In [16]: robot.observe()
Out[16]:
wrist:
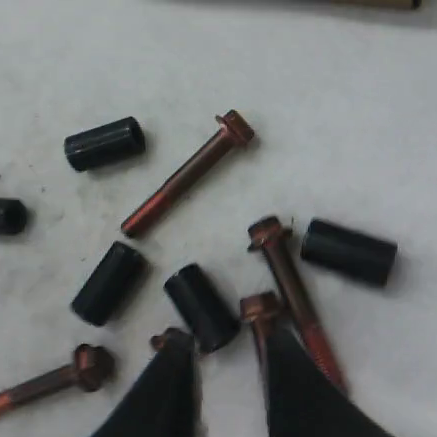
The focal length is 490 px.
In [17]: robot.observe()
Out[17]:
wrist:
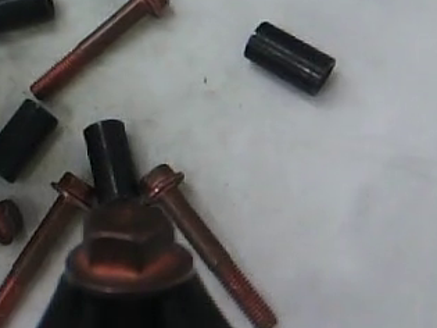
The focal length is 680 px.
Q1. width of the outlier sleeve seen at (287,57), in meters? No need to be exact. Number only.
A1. 0.02

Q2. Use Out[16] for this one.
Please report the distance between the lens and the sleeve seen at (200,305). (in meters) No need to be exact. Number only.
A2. 0.20

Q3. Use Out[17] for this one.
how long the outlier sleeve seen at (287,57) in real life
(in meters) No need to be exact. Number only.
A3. 0.04

